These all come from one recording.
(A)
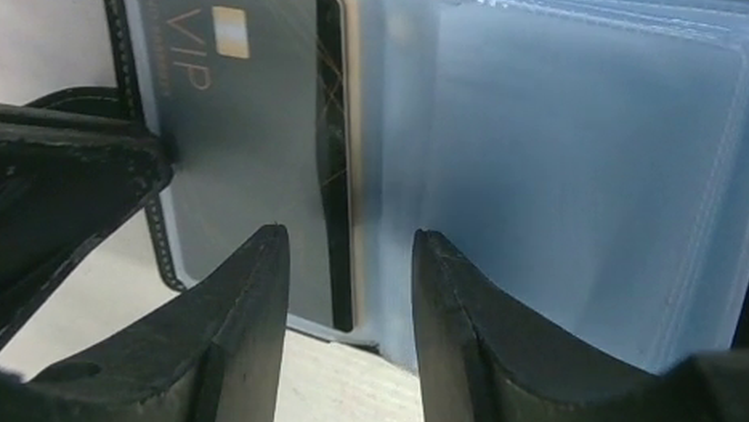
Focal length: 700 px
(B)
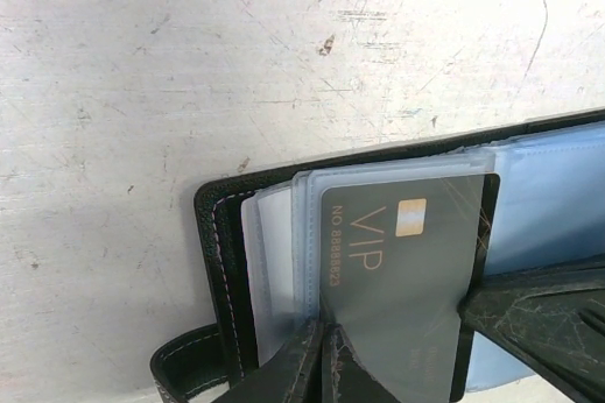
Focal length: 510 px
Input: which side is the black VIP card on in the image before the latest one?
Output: Left
